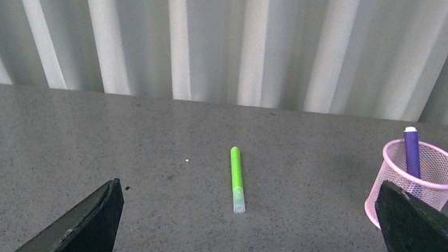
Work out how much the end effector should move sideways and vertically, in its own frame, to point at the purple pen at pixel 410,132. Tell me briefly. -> Go 237 mm right and 137 mm down.
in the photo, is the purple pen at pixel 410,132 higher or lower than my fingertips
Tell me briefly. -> The purple pen at pixel 410,132 is higher in the photo.
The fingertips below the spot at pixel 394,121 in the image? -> Yes.
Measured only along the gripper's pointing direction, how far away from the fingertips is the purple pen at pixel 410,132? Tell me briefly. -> Approx. 265 mm.
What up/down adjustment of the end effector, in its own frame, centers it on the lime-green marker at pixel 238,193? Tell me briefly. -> Go 232 mm down.
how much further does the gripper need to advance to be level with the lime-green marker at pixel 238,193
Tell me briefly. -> 257 mm ahead.
